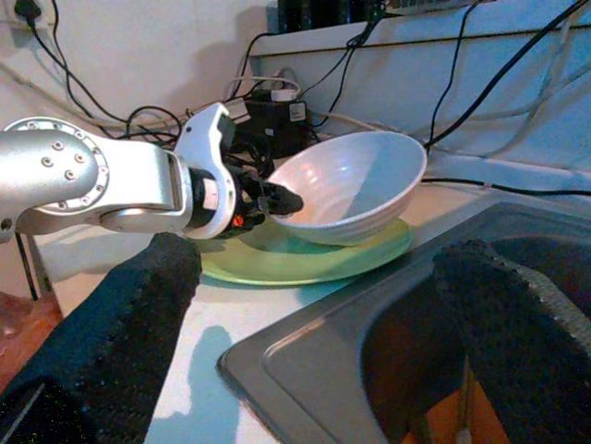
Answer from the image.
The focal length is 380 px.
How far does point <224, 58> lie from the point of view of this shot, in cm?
85.4 centimetres
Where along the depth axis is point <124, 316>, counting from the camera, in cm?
6.3 centimetres
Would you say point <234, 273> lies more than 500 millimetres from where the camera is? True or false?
false
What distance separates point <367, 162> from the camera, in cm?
40.5 centimetres
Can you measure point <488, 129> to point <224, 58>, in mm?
606 millimetres
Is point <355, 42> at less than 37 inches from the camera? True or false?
true
